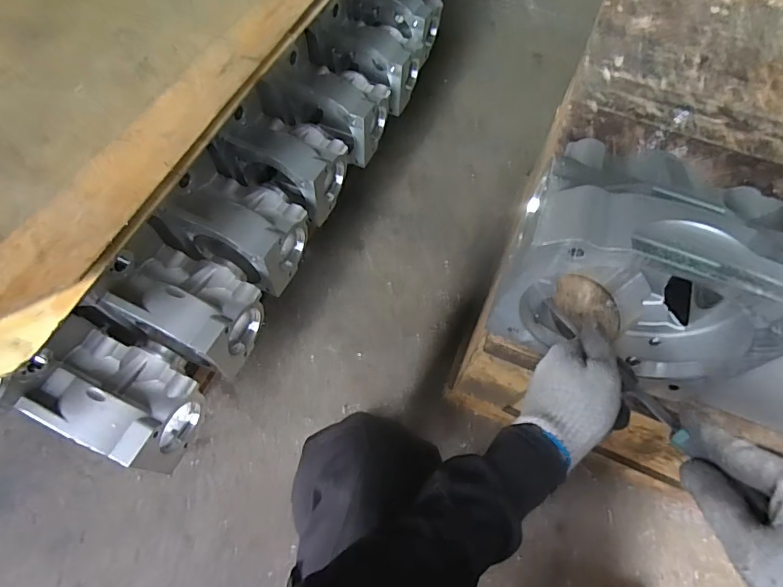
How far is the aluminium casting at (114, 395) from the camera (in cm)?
64.0
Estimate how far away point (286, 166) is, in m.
0.767
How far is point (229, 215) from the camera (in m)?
0.695
